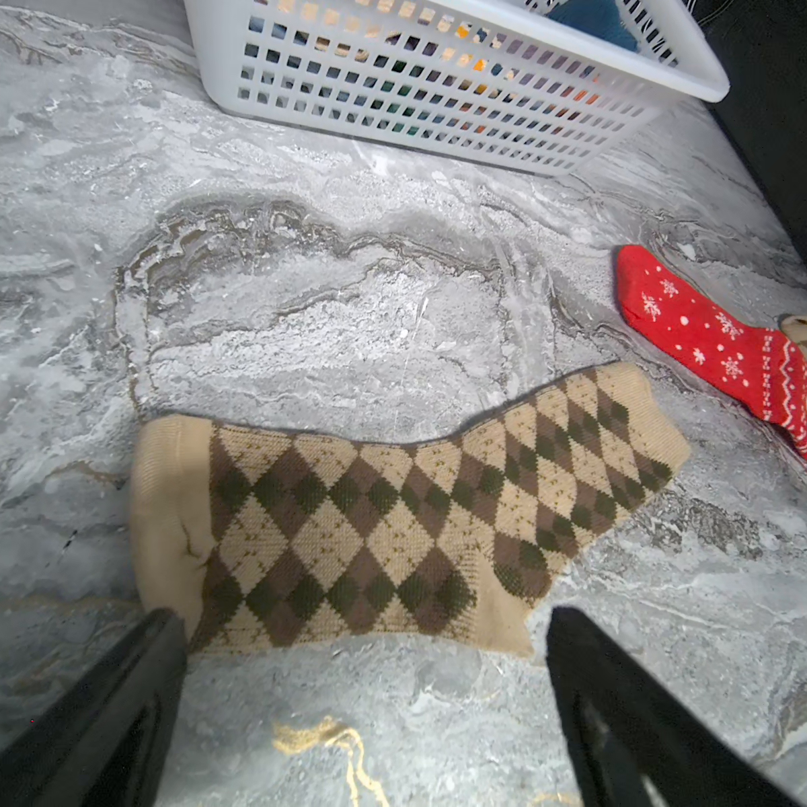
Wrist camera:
(1) Which side of the photo, bottom or top, should a crop start from so that the tan-brown argyle sock seen at (300, 539) disappears before the red sock seen at (748, 360)? Format: JSON
Solution: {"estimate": "bottom"}
(2) Of two statements, 'the red sock seen at (748, 360) is left of the centre' and 'the red sock seen at (748, 360) is right of the centre', which is true, the second or the first? Format: JSON
Solution: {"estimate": "the second"}
(3) Ranking the objects by how close they appear to the image's bottom edge, closest first, does the red sock seen at (748, 360) rank above the tan-brown argyle sock seen at (300, 539)? Format: JSON
Solution: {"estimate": "no"}
(4) In a mirror-image copy of this picture, where would the red sock seen at (748, 360) be relative to the tan-brown argyle sock seen at (300, 539): left or right? Format: JSON
Solution: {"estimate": "left"}
